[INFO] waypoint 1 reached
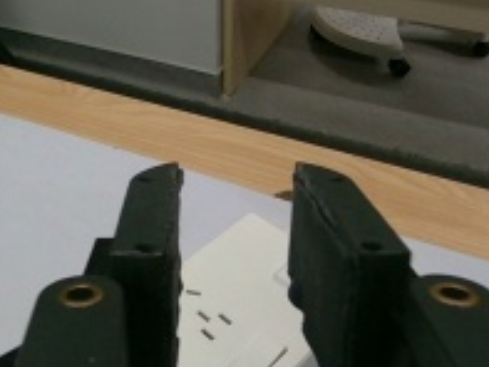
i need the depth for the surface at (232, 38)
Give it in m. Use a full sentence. From where the picture was taken, the surface at (232, 38) is about 1.48 m away.
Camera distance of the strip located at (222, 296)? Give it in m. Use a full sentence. By my estimate, the strip located at (222, 296) is 0.28 m from the camera.
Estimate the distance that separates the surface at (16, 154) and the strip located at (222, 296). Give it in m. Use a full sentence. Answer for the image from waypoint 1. Going straight from the surface at (16, 154) to the strip located at (222, 296) covers 0.22 m.
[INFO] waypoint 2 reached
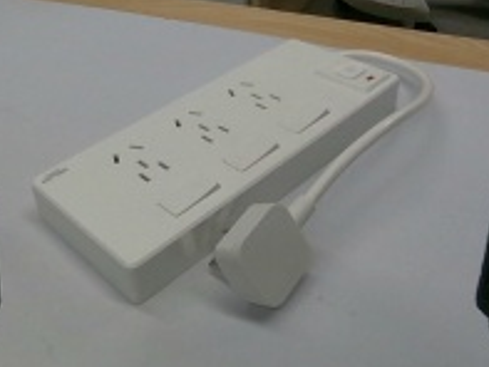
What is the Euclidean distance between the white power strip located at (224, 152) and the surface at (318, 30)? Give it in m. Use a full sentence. The real-world distance between the white power strip located at (224, 152) and the surface at (318, 30) is approximately 0.25 m.
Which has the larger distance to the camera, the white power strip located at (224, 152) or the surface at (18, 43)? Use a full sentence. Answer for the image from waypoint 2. Of the white power strip located at (224, 152) and the surface at (18, 43), the camera is farther from the surface at (18, 43).
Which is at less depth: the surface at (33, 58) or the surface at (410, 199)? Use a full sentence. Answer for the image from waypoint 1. Of the surface at (33, 58) and the surface at (410, 199), the one in front from the camera's view is the surface at (410, 199).
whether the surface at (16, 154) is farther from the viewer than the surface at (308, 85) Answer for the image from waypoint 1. no
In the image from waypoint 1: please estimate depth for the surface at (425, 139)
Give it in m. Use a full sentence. The estimated depth of the surface at (425, 139) from the camera is 1.47 m.
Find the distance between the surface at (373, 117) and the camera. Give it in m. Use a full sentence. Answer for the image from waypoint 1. The surface at (373, 117) appears at a camera distance of 1.54 m.
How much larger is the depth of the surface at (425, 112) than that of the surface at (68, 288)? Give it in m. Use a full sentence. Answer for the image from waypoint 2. The depth gap between the surface at (68, 288) and the farther surface at (425, 112) is 0.11 m.
